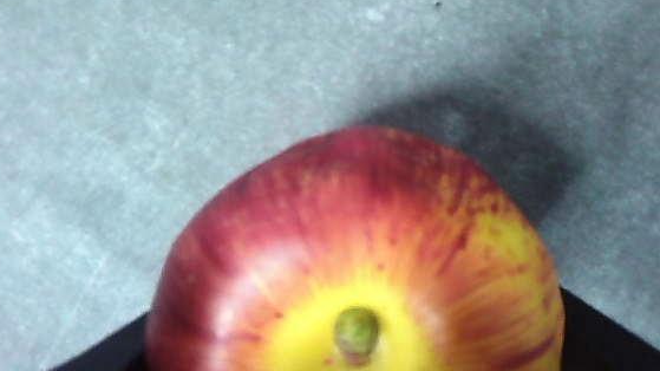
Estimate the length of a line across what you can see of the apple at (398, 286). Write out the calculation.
True size ≈ 6.1 cm
Edge pixels: (158, 286), (557, 286)
Size in the image = 557 - 158 = 399 px
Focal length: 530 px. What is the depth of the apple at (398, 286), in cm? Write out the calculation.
Distance from the camera = focal length * true size / size in the image = 530 * 6.1 / 399 = 8.1 cm
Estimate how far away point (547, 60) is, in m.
0.127
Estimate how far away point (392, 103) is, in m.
0.133
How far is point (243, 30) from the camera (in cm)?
13.6
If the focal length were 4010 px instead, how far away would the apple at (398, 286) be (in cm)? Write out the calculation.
Distance from the camera = focal length * true size / size in the image = 4010 * 6.1 / 399 = 61.3 cm
